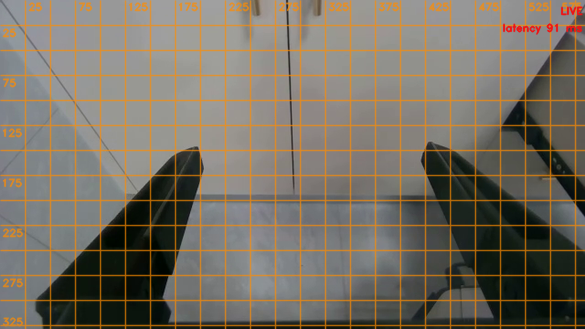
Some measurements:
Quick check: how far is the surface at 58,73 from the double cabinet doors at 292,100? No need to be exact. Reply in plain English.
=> About 42 centimetres apart.
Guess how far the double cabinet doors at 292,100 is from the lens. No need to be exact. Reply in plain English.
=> I'd say 56 centimetres.
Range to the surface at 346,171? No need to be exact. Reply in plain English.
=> That's 72 centimetres.
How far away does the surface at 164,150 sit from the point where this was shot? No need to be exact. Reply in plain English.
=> Depth: 67 centimetres.
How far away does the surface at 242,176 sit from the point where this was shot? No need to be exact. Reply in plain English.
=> That's 74 centimetres.
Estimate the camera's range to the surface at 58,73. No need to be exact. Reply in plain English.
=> Around 52 centimetres.
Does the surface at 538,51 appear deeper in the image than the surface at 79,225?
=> no
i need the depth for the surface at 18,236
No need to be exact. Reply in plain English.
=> Depth: 50 centimetres.
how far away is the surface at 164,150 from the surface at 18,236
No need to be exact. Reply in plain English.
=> About 29 centimetres, straight-line.
